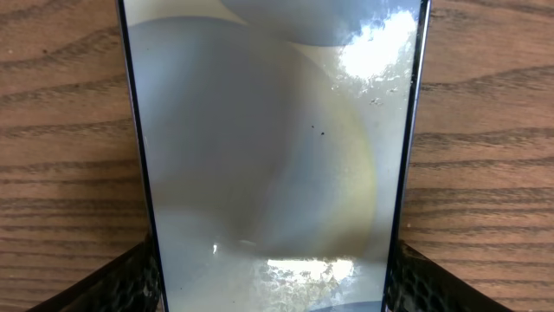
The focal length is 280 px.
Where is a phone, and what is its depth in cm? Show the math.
Position in the image: (273, 82)
Opposite edges: (139, 156), (408, 156)
Span in the image = 408 - 139 = 269 px
Real span ≈ 7.8 cm
Depth = focal length × real span / span in the image = 280 × 7.8 / 269 = 8.1 cm
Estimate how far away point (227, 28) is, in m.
0.071
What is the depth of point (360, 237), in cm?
8.7
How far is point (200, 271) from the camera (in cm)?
9.1
